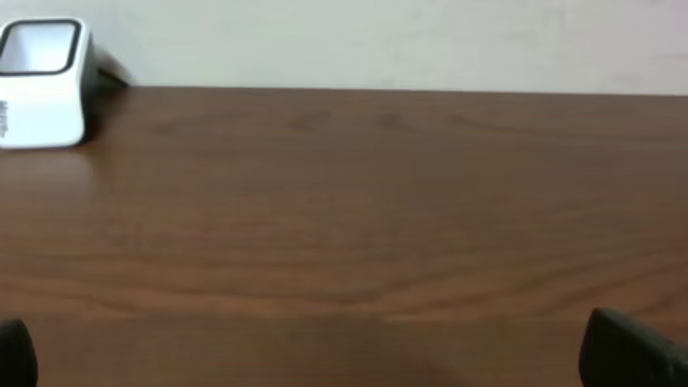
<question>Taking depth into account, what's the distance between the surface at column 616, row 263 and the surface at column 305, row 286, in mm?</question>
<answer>They're about 206 millimeters apart.</answer>
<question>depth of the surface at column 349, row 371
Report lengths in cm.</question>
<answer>The camera is 28.6 centimeters from the surface at column 349, row 371.</answer>
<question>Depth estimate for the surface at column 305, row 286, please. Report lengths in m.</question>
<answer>Approximately 0.335 meters.</answer>
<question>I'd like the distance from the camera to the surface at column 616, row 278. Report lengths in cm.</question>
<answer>Close to 35.7 centimeters.</answer>
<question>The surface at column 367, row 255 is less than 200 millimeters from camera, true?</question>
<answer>No.</answer>
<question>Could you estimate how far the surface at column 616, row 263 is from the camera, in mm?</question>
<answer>Approximately 370 millimeters.</answer>
